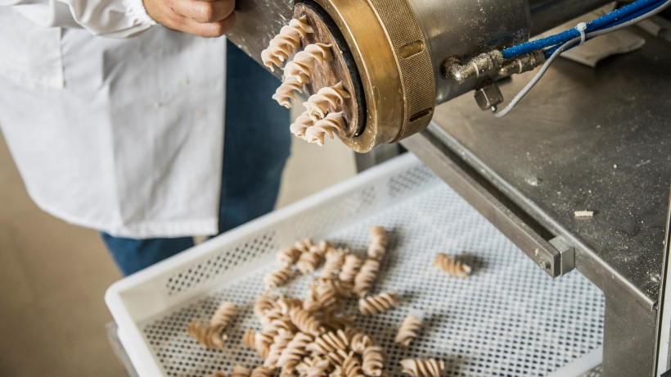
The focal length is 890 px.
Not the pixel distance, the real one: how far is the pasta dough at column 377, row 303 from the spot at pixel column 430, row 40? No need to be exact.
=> around 37 cm
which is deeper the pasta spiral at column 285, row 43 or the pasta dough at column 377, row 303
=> the pasta dough
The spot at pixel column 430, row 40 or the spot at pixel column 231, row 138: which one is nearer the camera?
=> the spot at pixel column 430, row 40
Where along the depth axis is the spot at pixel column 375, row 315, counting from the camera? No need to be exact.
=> around 99 cm
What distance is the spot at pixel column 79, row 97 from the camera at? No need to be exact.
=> around 103 cm
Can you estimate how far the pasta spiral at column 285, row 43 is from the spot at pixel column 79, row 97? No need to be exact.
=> around 40 cm
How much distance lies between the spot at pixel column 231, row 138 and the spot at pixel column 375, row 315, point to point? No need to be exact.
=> around 35 cm
